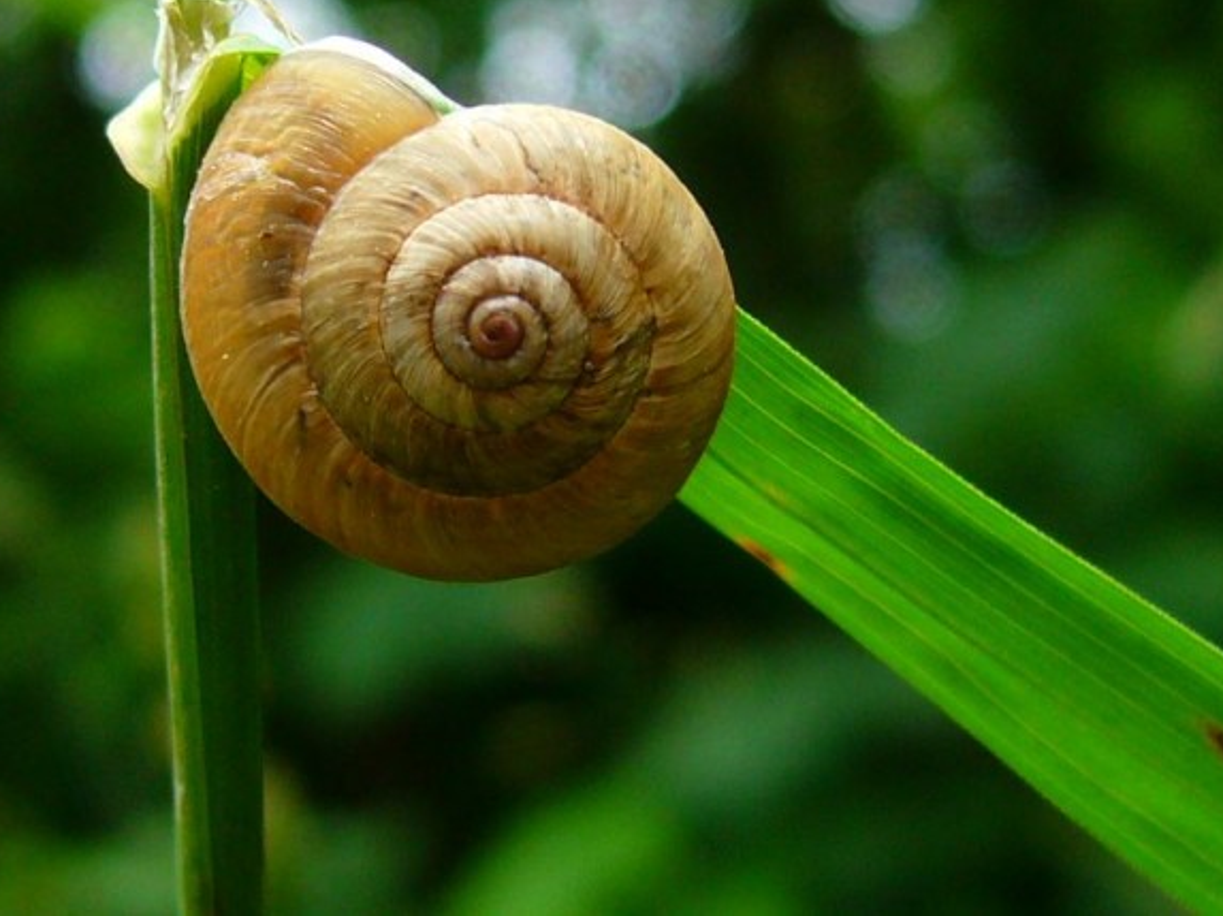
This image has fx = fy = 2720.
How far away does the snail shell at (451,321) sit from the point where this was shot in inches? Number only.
3.0
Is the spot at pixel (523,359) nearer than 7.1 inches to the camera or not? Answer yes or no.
Yes.
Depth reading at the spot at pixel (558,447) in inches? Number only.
3.0
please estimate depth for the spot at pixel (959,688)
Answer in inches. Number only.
3.0
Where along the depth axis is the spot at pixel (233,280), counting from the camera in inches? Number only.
2.9
